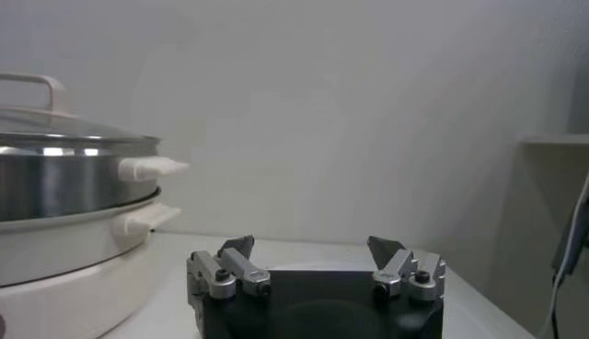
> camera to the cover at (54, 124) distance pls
29.7 centimeters.
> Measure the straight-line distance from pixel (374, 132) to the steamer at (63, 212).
56.4 centimeters.
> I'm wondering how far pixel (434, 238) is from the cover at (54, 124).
72.4 centimeters.
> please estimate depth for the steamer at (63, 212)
27.6 centimeters.
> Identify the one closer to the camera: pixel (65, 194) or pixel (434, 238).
Pixel (65, 194).
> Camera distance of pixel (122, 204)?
32.7 centimeters.
